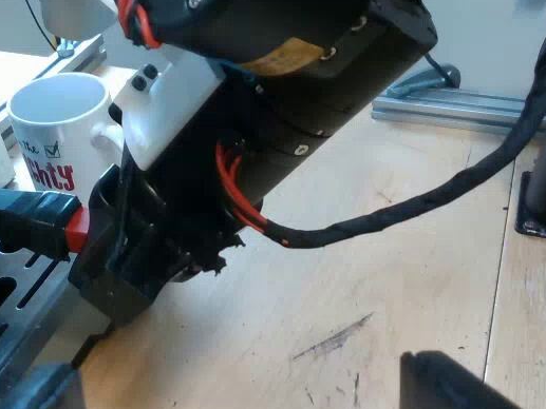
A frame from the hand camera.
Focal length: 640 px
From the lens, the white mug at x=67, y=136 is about 49 cm away.
